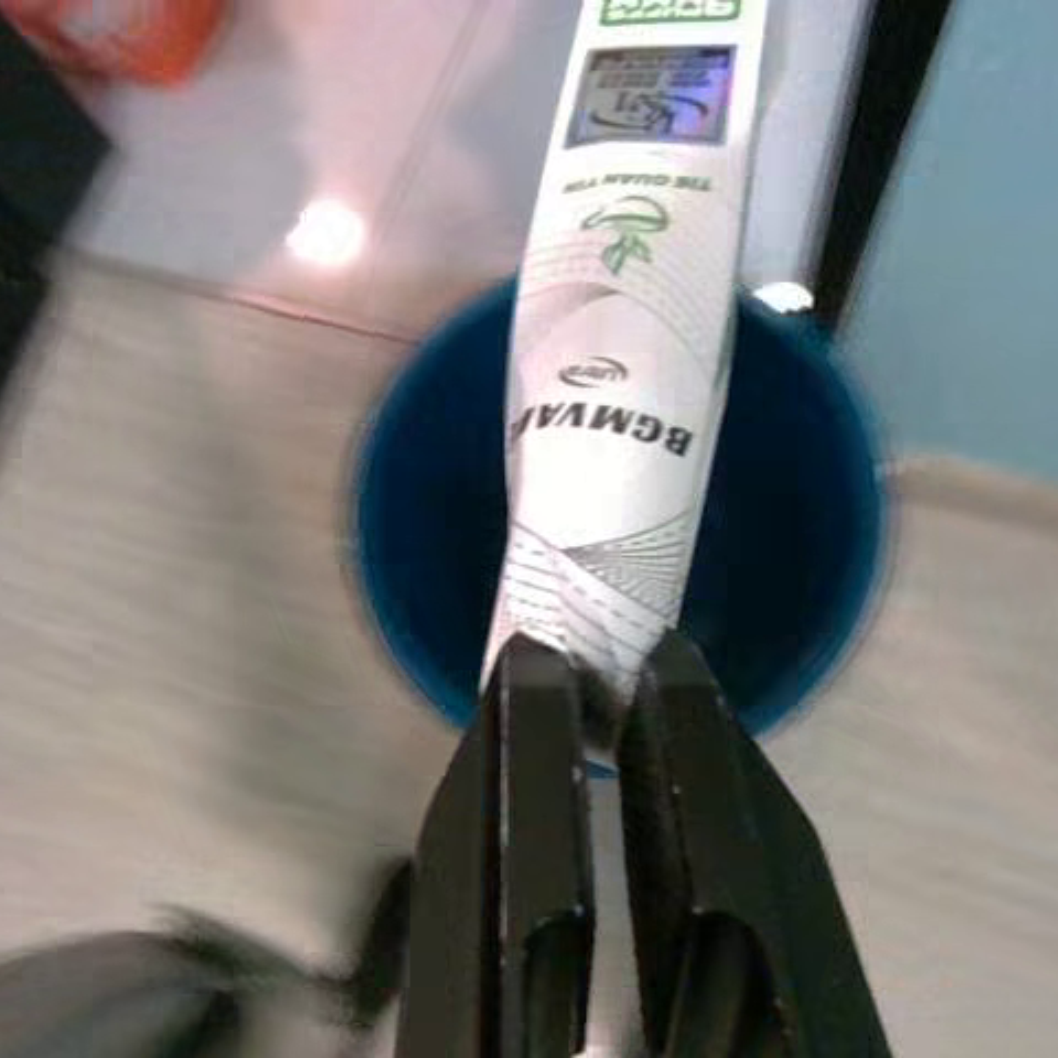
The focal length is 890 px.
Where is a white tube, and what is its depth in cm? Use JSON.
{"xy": [633, 386], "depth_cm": 12.1}
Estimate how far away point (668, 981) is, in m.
0.07
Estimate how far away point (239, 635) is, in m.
0.85
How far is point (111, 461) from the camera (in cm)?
92.3
